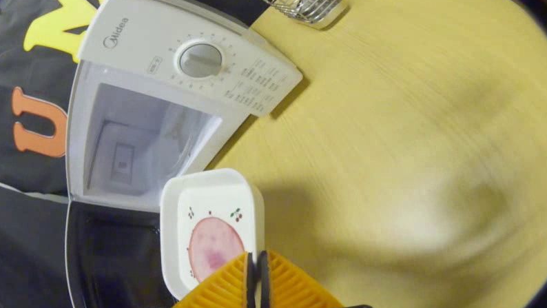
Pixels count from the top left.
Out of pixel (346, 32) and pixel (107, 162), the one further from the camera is pixel (107, 162).
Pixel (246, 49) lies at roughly 19.3 cm from the camera.
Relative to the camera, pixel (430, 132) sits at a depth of 15.0 cm.
